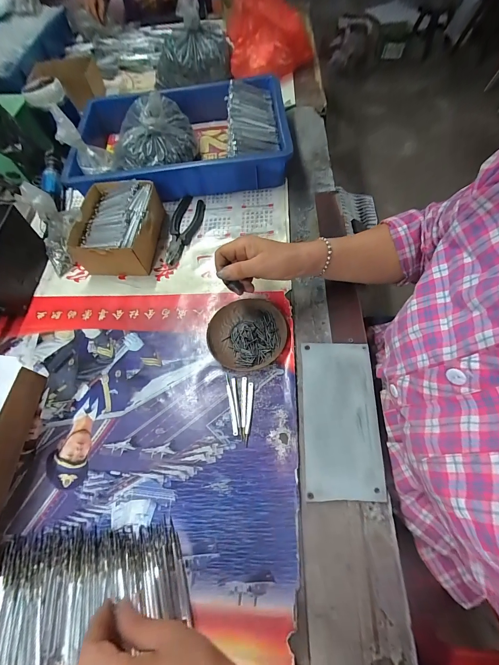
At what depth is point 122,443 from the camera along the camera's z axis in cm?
39.3

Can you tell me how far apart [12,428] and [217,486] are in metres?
0.289

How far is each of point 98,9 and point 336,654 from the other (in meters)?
1.478

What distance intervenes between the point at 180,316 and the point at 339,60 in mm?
2506

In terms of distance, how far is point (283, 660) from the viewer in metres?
0.285

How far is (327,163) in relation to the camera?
607 millimetres

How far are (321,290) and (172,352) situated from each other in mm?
256

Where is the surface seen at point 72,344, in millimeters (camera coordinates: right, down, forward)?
(-286, 19, 464)

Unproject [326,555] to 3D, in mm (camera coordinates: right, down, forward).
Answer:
(87, 251, 322)

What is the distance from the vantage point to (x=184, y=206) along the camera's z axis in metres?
0.558

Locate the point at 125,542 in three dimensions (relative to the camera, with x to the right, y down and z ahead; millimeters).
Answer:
(-147, 249, 340)

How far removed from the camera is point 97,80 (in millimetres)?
698

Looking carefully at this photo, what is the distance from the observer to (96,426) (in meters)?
0.406

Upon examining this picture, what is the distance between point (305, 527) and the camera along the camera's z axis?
0.334m

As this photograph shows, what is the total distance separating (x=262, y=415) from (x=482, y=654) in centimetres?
50.1

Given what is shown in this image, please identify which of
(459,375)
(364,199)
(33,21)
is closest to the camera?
(459,375)

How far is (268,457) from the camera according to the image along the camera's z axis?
1.210 feet

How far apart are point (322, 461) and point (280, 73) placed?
0.965m

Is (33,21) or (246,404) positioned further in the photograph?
(33,21)

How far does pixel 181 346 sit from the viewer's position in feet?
1.472

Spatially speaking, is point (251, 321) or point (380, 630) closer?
point (380, 630)

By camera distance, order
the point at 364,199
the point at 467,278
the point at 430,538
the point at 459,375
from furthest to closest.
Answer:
1. the point at 364,199
2. the point at 430,538
3. the point at 467,278
4. the point at 459,375

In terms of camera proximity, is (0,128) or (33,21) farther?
(33,21)
